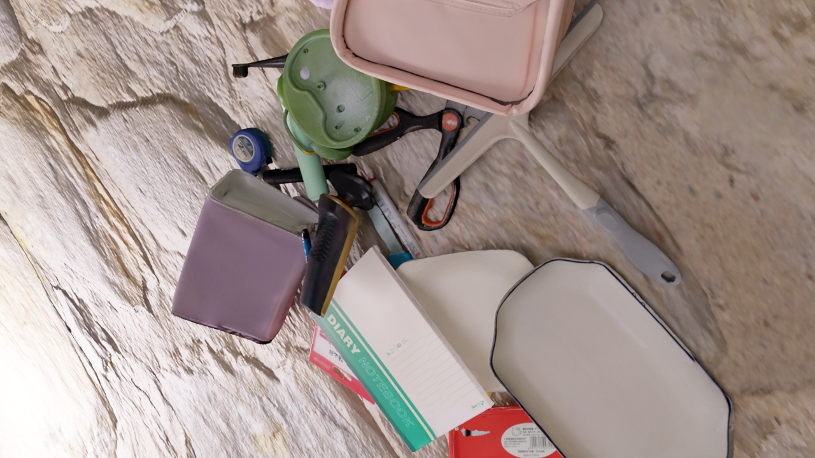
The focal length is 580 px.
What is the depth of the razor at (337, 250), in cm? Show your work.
Edge pixels: (358, 174), (301, 303)
Actual size across the view ≈ 15.7 cm
Size in the image = √((358 − 301)² + (303 − 174)²) = 141 px
Depth = focal length × actual size ÷ size in the image = 580 × 15.7 ÷ 141 = 64.6 cm
